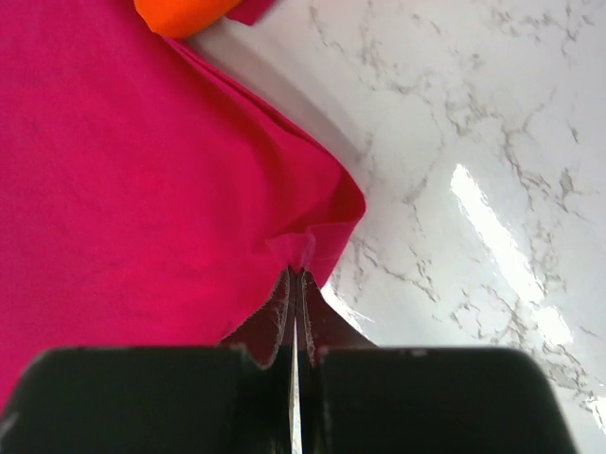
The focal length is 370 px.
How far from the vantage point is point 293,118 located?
0.199 m

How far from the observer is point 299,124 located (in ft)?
0.651

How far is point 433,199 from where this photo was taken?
0.610 ft

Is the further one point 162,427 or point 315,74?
point 315,74

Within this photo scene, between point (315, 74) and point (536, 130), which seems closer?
point (536, 130)

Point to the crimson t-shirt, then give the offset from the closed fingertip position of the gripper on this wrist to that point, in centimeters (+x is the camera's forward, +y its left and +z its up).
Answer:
(124, 180), offset (8.4, 11.0, 5.1)

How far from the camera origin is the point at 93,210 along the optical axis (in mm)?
247

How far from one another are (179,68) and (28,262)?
19.3 cm

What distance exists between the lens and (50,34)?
0.229 meters

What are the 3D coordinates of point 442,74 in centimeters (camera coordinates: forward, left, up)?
(17.4, -6.7, 7.3)

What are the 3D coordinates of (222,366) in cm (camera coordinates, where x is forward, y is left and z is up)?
(3.3, 0.7, -1.2)

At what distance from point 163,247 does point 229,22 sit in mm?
138

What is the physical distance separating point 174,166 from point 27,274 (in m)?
0.162

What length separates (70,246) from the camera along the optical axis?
260mm

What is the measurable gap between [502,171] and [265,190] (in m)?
0.118

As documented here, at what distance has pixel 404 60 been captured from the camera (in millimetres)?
177

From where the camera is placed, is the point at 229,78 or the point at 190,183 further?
the point at 190,183

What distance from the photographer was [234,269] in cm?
22.2

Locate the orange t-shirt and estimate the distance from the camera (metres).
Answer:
[181, 14], 0.164 metres
